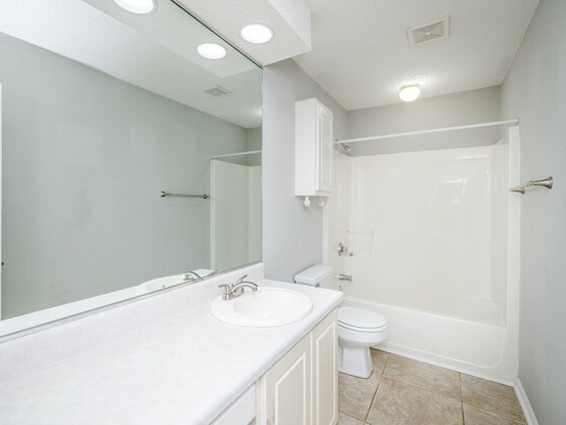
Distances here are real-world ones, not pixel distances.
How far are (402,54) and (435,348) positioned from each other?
2.30 m

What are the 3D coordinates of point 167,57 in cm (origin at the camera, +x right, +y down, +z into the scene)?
(-53, -70, 125)

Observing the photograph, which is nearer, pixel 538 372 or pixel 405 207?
pixel 538 372

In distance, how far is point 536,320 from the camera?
156 centimetres

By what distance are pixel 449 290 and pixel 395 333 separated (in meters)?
0.76

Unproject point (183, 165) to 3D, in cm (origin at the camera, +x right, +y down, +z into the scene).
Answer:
(-48, -23, 131)

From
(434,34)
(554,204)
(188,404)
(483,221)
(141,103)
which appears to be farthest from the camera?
(483,221)

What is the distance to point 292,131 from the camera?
2060mm

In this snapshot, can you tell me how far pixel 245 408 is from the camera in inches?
31.0

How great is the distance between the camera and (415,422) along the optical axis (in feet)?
5.32

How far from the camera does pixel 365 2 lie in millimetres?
1523

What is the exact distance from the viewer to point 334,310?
4.68 ft

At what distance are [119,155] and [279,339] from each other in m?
0.90

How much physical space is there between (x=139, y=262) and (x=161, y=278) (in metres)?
0.13

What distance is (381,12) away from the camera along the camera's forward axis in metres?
1.60

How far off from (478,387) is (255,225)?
6.41ft

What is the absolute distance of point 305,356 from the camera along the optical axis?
1127mm

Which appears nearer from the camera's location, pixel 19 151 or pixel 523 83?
pixel 19 151

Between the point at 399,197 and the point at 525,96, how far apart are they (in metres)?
1.31

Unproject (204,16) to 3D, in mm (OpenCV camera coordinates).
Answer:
(-377, -936, 1308)

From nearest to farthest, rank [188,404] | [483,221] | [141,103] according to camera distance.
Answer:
[188,404] < [141,103] < [483,221]

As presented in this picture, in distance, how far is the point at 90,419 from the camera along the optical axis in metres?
0.61

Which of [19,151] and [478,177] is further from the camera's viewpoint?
[478,177]
